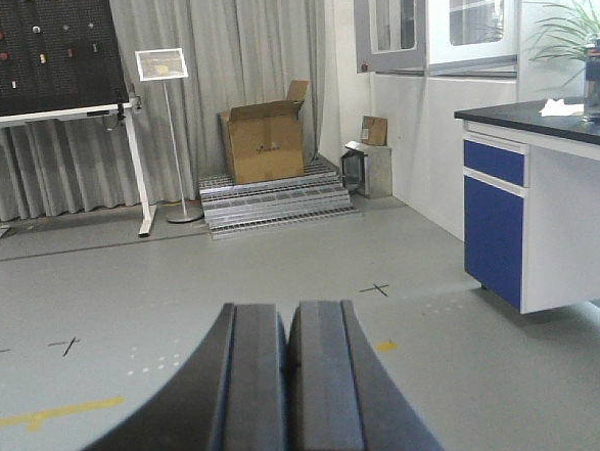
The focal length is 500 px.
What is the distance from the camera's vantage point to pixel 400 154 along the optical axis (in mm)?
3461

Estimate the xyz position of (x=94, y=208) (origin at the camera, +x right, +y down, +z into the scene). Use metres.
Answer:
(-1.581, -0.135, 3.862)

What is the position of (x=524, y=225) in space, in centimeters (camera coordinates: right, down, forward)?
(75.7, -0.1, 173.7)

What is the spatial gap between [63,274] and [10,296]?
281 millimetres

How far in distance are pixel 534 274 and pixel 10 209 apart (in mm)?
3559

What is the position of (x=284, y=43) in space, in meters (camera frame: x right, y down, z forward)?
(-0.117, -1.384, 3.800)

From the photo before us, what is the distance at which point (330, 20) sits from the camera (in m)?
3.79

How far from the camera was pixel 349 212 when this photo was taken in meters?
3.35

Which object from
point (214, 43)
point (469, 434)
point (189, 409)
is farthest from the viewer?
point (214, 43)

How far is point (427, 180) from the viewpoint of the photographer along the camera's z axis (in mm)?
3091

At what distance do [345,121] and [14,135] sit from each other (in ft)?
8.04

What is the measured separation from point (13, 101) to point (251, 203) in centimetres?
153.4

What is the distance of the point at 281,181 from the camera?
3.52 meters

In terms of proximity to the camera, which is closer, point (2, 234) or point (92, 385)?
point (92, 385)

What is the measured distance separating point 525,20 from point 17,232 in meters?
3.42

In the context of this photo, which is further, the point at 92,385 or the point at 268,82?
the point at 268,82

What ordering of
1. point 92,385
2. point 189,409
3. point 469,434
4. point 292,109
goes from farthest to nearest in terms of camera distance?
point 292,109
point 92,385
point 469,434
point 189,409

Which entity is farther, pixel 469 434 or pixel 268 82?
pixel 268 82

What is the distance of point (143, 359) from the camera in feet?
6.22

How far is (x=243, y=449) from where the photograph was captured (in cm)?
7.5

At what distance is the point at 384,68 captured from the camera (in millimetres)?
2843

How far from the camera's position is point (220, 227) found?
3.25 metres

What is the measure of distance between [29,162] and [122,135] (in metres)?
0.69
